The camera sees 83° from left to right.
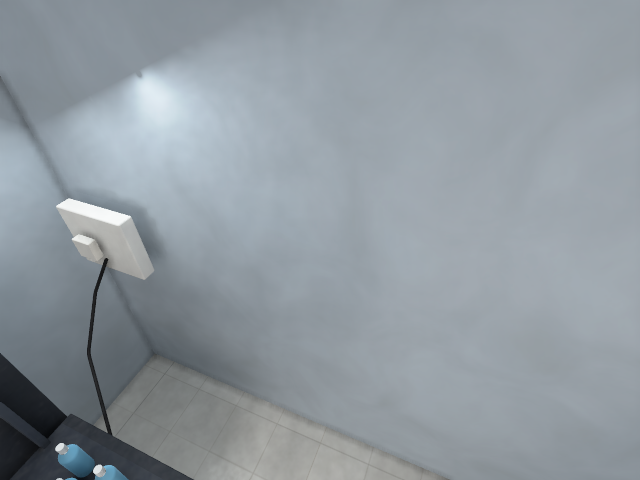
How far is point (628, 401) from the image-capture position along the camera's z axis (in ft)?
3.880

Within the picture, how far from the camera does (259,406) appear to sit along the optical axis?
238.0cm

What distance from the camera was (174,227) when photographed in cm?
158.7

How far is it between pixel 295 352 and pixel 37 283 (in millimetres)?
1300

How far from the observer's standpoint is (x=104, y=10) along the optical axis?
1.051 meters

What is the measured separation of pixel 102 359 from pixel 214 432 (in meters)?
0.830

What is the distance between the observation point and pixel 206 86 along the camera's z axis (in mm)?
1074

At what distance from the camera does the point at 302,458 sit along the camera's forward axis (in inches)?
84.33

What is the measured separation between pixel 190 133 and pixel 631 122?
117.5 centimetres

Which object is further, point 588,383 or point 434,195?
point 588,383

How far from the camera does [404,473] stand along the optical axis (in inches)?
81.75

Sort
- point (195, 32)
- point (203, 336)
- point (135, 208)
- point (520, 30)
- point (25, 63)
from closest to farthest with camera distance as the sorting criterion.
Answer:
point (520, 30) → point (195, 32) → point (25, 63) → point (135, 208) → point (203, 336)

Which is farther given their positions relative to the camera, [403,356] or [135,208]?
[135,208]

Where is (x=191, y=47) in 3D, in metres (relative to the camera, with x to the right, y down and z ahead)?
(-0.361, -0.540, 1.014)

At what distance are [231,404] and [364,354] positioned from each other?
124.6 centimetres

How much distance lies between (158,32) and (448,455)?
7.294 ft

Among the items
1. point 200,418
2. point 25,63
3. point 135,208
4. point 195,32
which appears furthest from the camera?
point 200,418

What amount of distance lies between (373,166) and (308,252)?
457 mm

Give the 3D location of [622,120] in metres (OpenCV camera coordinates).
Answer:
(0.614, -0.243, 0.734)

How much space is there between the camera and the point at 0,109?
1.444 m

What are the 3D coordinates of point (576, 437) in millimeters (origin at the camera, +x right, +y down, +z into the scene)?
(990, 763, 1395)

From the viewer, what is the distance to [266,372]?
6.994 feet

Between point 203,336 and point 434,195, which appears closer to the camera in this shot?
point 434,195
